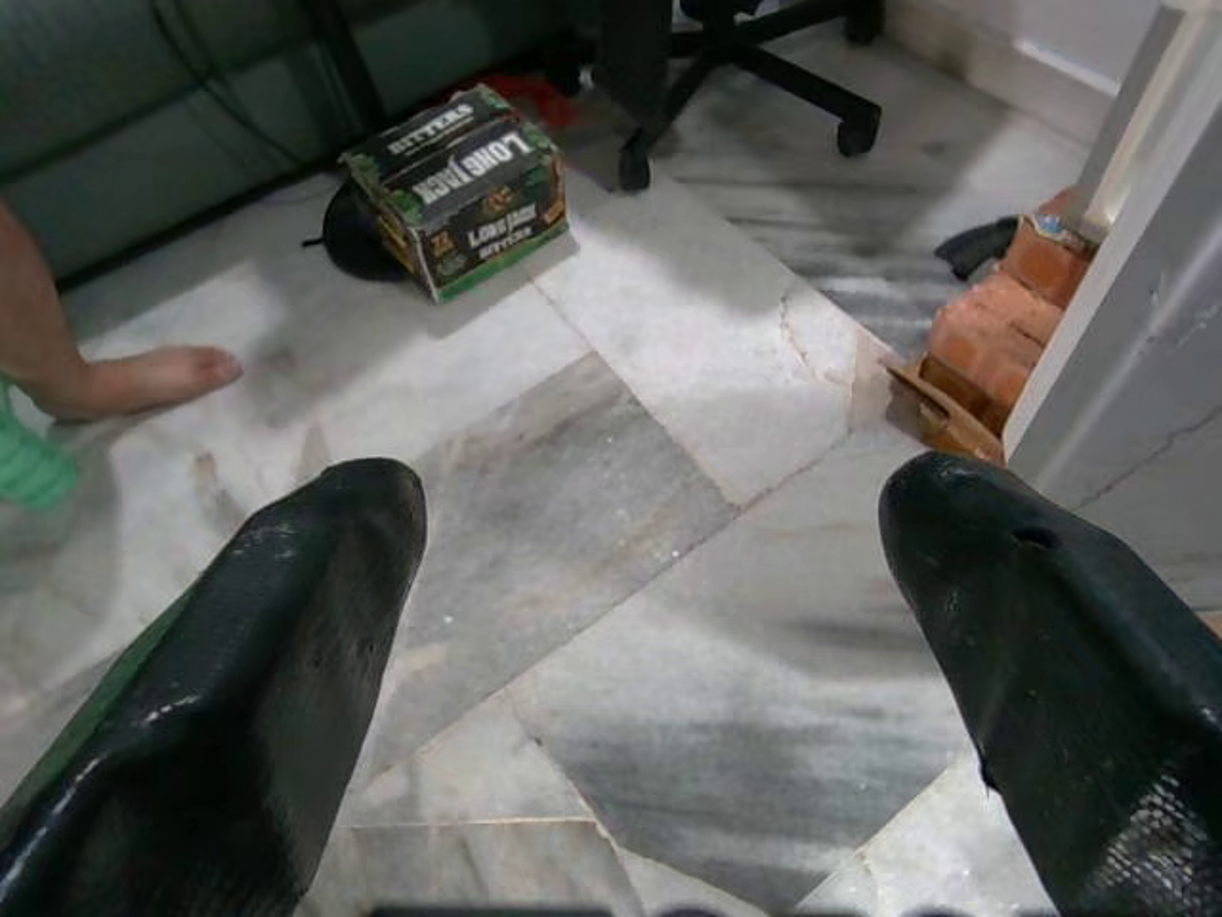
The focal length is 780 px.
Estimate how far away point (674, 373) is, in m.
0.98
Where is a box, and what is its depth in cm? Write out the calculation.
Position in the image: (464, 182)
Endpoints: (428, 112), (507, 267)
Size in pixels = sqrt((507 - 428)^2 + (267 - 112)^2) = 174 px
Actual size: about 22.9 cm
Distance from the camera = focal length * actual size / size in pixels = 780 * 22.9 / 174 = 102.7 cm
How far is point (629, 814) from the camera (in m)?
0.71
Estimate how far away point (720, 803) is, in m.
0.70
